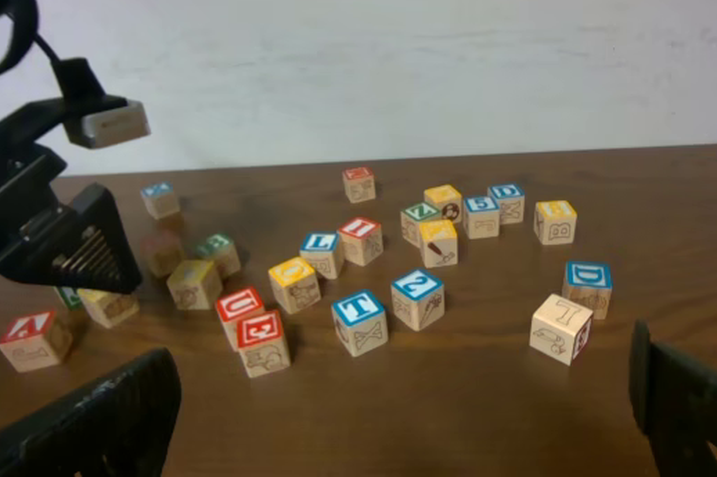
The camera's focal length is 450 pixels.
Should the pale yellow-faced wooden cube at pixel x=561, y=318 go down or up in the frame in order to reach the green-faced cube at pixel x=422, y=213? up
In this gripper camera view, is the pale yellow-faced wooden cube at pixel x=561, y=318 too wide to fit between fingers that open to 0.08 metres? No
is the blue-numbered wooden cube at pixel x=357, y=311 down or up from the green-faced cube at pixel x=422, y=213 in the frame down
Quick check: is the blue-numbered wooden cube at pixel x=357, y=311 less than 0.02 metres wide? No
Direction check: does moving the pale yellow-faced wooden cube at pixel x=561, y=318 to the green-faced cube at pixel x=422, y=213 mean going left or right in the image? left
